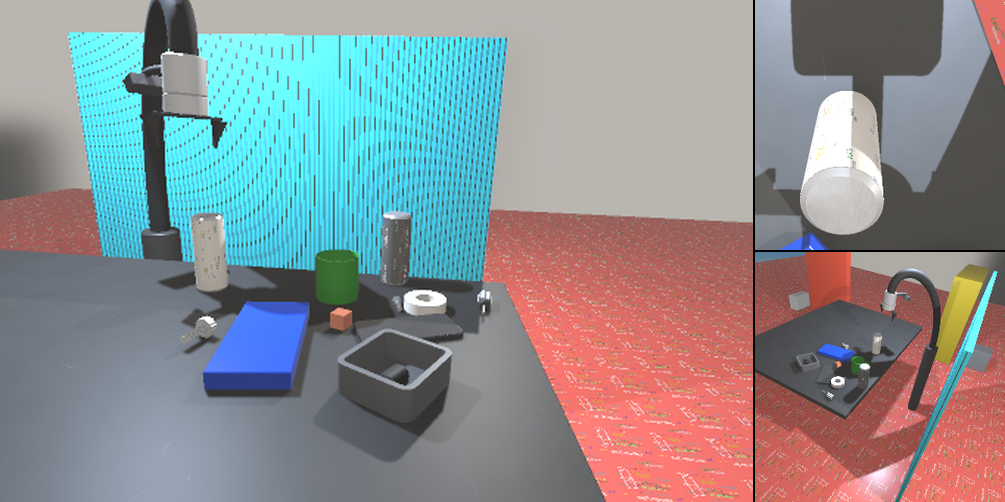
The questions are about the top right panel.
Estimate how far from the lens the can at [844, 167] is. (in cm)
Roughly 24.1 centimetres.

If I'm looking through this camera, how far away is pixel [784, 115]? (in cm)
I'd say 36.6 centimetres.

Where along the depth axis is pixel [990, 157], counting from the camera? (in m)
Depth: 0.395 metres.

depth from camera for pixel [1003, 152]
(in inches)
Its depth is about 15.5 inches.

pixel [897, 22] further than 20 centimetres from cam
yes

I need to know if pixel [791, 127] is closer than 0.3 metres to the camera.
no

